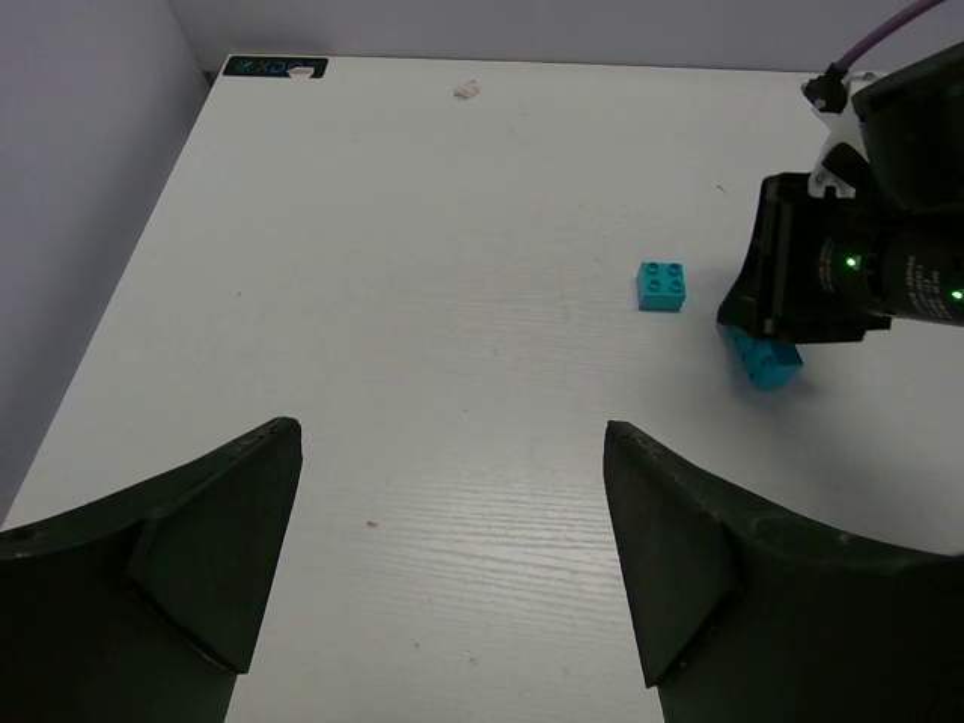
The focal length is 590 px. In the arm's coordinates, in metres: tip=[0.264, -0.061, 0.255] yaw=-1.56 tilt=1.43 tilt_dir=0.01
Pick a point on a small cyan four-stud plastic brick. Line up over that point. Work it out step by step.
Small cyan four-stud plastic brick: at (660, 285)
Where the gripper would land: (462, 604)
Error right in the image: about 0.146 m
Error up in the image: about 0.218 m
Image right, in the arm's axes = (cos(yaw), sin(yaw)) = (cos(-1.56), sin(-1.56)) = (0.011, -1.000)
Image up, in the arm's axes = (-sin(yaw), cos(yaw)) = (1.000, 0.011)
Move = error right * image right + error up * image up = 0.146 * (0.011, -1.000) + 0.218 * (1.000, 0.011) = (0.220, -0.144) m
New position = tip + move = (0.264, -0.061) + (0.220, -0.144) = (0.484, -0.205) m
Length of the move = sqrt(0.220^2 + (-0.144)^2) = 0.263 m
Lined up before the move (within 0.02 m)? 0.263 >= 0.02, so no
